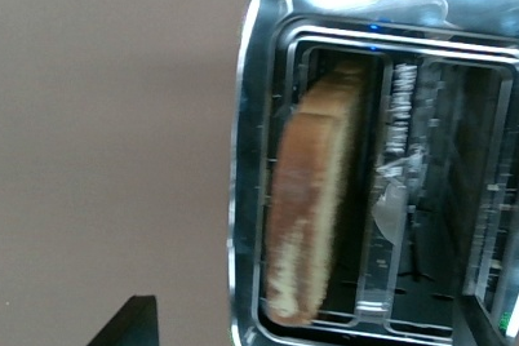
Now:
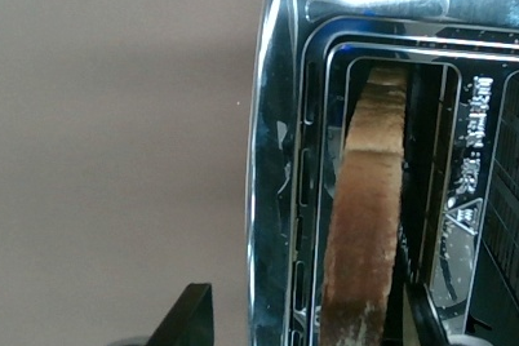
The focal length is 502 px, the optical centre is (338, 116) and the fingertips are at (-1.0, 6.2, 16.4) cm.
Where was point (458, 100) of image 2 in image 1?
[389, 82]
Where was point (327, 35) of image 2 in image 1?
[291, 29]
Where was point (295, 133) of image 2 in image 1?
[265, 103]
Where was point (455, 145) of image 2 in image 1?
[383, 116]
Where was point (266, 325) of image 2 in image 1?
[242, 253]
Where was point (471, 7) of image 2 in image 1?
[396, 11]
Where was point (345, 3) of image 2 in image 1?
[304, 5]
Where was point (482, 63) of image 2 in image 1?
[405, 54]
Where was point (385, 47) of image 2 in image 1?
[334, 40]
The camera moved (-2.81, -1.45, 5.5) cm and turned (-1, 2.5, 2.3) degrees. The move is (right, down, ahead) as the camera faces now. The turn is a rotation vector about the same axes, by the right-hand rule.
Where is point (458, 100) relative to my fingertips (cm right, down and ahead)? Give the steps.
In image 1: (389, 82)
Lens distortion: small
Without the rotation = (389, 82) rotated by (1, -2.5, -2.3) degrees = (365, 72)
Parallax in x = 365 - 458 = -93 px
Pixels from centre = 365 - 338 = 27 px
Depth = (focal length * move right - pixels from centre * move ahead) / parallax = (502 * (-2.81) - 27 * 5.5) / (-93) = (-1410.62 - 148.5) / (-93) = -1559.12 / (-93) = 16.8 cm
Right of the camera = (x - centre x) * depth / focal length = (458 - 338) * 16.8 / 502 = 4.0 cm
Down from the camera = (y - centre y) * depth / focal length = (100 - 116) * 16.8 / 502 = -0.5 cm
Offset = (right, down, depth) - fingertips = (4.0, -0.5, 16.8) - (-1.0, 6.2, 16.4) = (5.0, -6.7, 0.4) cm
Between the fingers? no
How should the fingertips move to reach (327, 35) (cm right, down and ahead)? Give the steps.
In image 1: (291, 29)
Lens distortion: small
Without the rotation = (291, 29) rotated by (1, -2.5, -2.3) degrees = (265, 22)
Parallax in x = 265 - 327 = -62 px
Pixels from centre = 265 - 338 = -73 px
Depth = (focal length * move right - pixels from centre * move ahead) / parallax = (502 * (-2.81) - (-73) * 5.5) / (-62) = (-1410.62 - (-401.5)) / (-62) = -1009.12 / (-62) = 16.3 cm
Right of the camera = (x - centre x) * depth / focal length = (327 - 338) * 16.3 / 502 = -0.4 cm
Down from the camera = (y - centre y) * depth / focal length = (35 - 116) * 16.3 / 502 = -2.6 cm
Offset = (right, down, depth) - fingertips = (-0.4, -2.6, 16.3) - (-1.0, 6.2, 16.4) = (0.6, -8.8, -0.1) cm
Between the fingers? no
